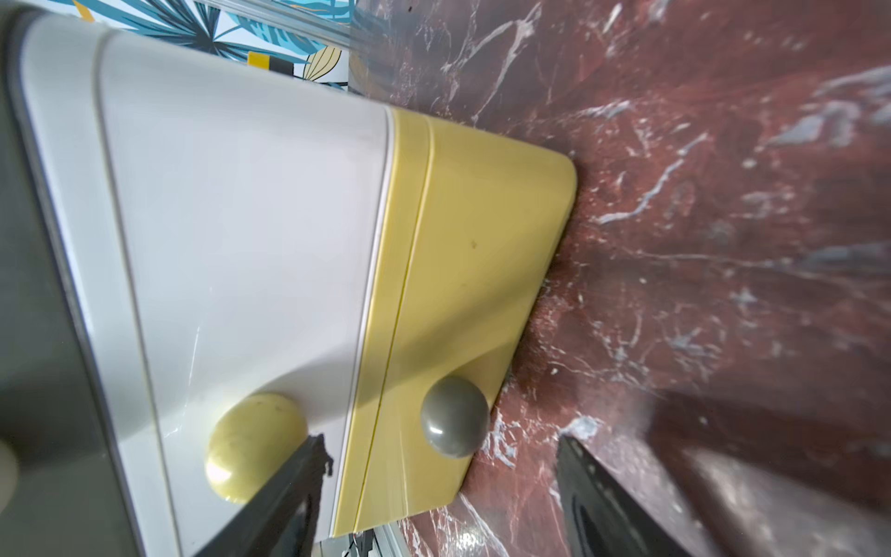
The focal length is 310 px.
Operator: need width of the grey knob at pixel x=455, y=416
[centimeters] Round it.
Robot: around 3cm
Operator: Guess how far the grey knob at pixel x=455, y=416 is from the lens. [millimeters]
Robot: around 120mm
